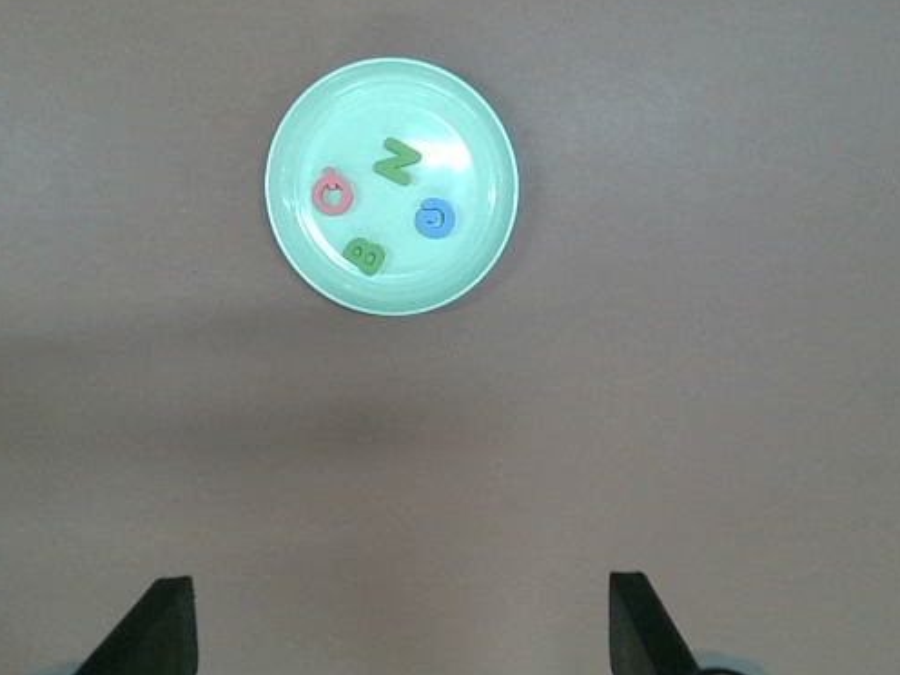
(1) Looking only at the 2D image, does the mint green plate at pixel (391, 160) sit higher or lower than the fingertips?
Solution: higher
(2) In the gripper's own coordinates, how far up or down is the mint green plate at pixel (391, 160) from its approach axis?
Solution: 0.149 m up
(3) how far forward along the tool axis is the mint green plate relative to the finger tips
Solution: ~0.421 m
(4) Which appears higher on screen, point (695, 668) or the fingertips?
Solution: the fingertips
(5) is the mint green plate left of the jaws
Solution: yes
